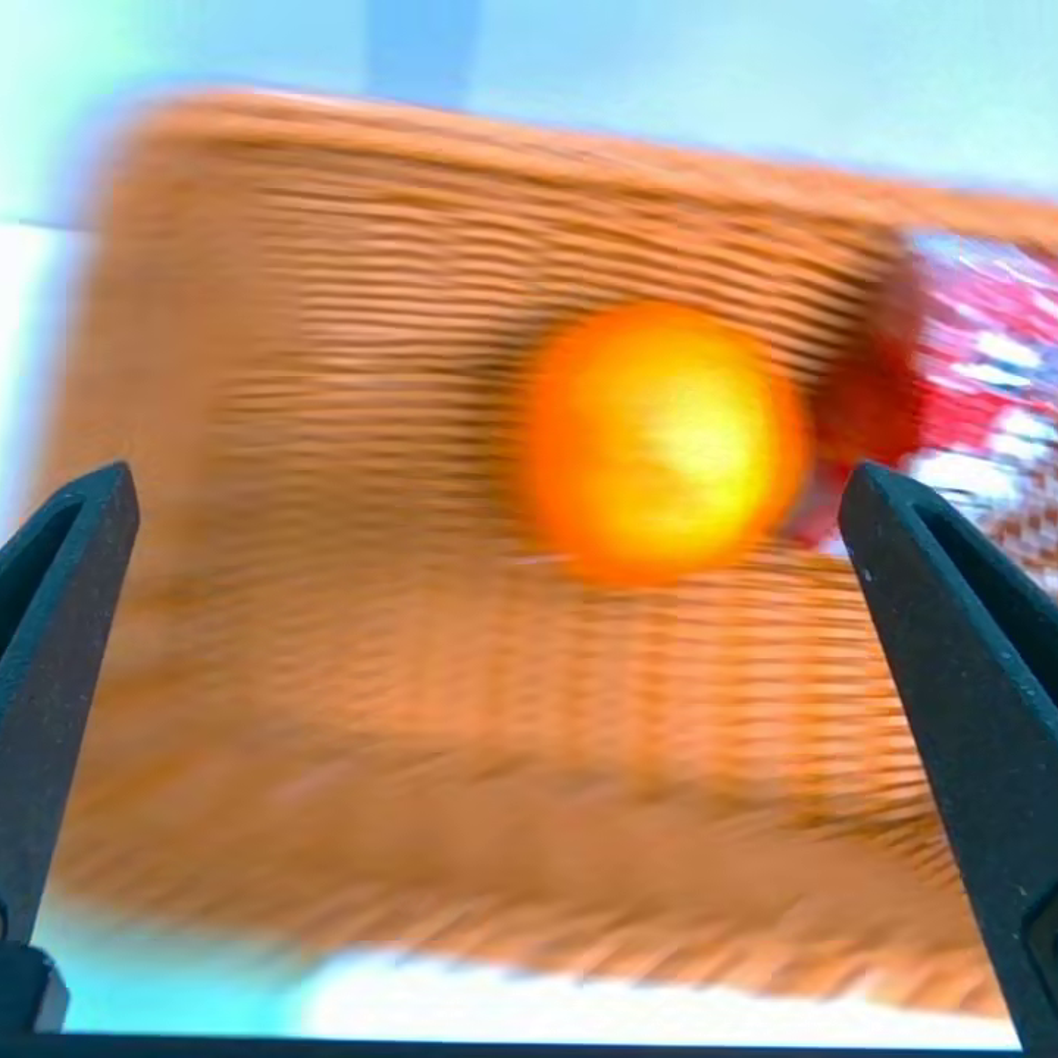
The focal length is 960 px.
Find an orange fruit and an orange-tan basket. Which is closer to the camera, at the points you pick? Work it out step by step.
Orange fruit: at (666, 445), depth ≈ 23.4 cm
Orange-tan basket: at (444, 754), depth ≈ 27.6 cm
Depths: 23.4 < 27.6
Closer: orange fruit
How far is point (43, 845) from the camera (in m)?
0.088
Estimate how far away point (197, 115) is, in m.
0.244
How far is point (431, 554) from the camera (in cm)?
29.5
